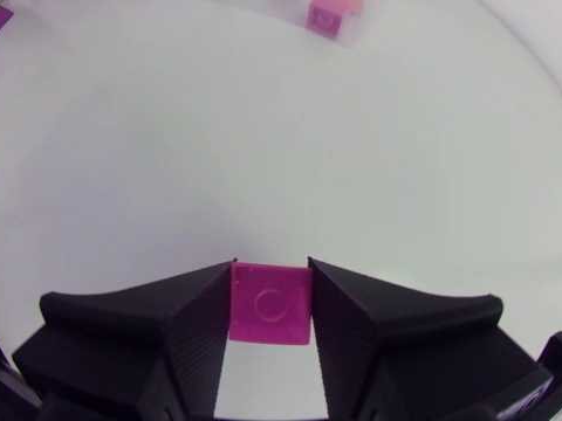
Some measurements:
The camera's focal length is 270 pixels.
| pink brick pixel | (269,304) |
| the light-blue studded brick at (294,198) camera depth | Light-blue studded brick not visible. |
